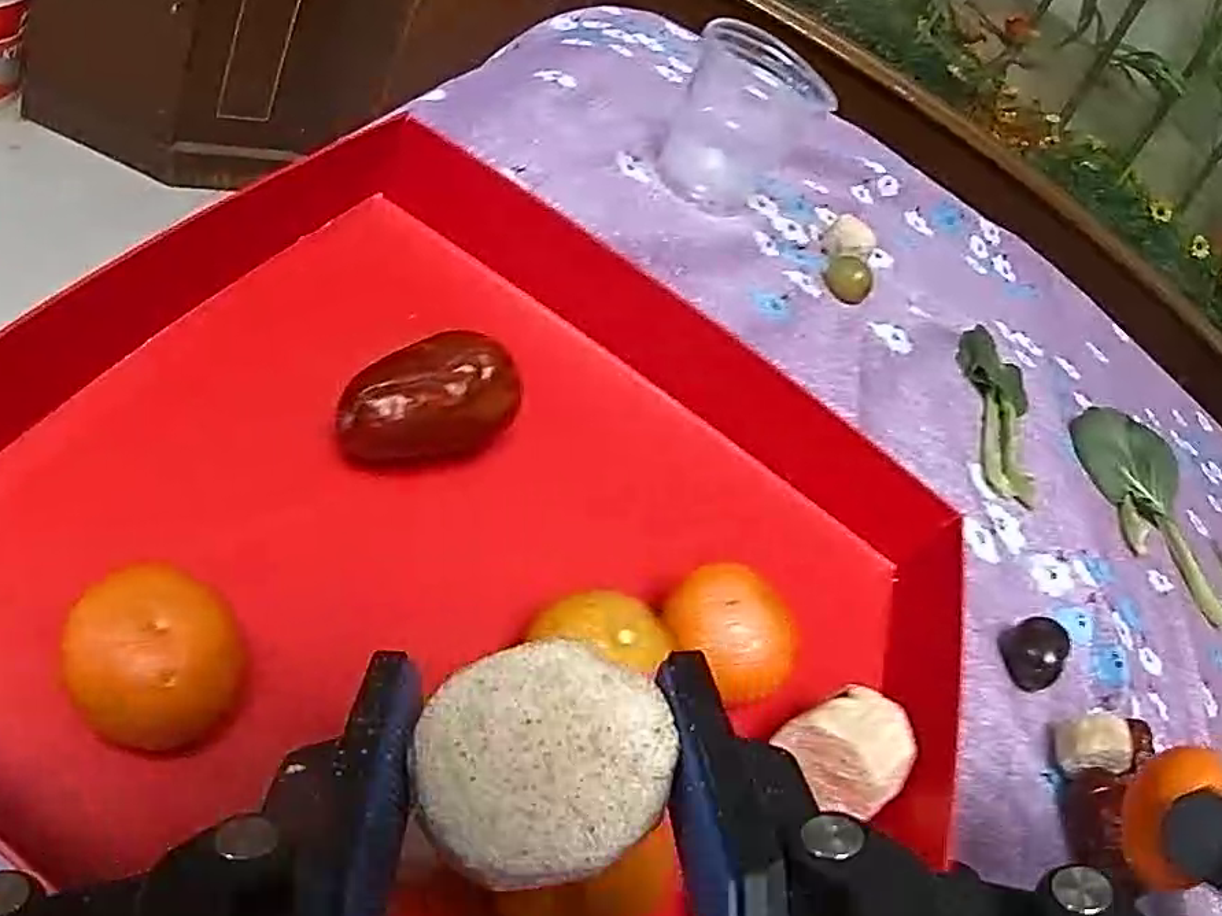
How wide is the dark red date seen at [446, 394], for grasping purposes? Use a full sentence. The dark red date seen at [446, 394] is approximately 0.029 m in width.
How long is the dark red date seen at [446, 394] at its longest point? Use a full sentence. In the real world, the longest dimension of the dark red date seen at [446, 394] is about 0.045 m.
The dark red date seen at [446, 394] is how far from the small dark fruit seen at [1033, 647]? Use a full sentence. The Euclidean distance from the small dark fruit seen at [1033, 647] to the dark red date seen at [446, 394] measures 0.231 m.
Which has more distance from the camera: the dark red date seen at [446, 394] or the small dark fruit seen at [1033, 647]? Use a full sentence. Between the small dark fruit seen at [1033, 647] and the dark red date seen at [446, 394], the one lying at greater depth is the small dark fruit.
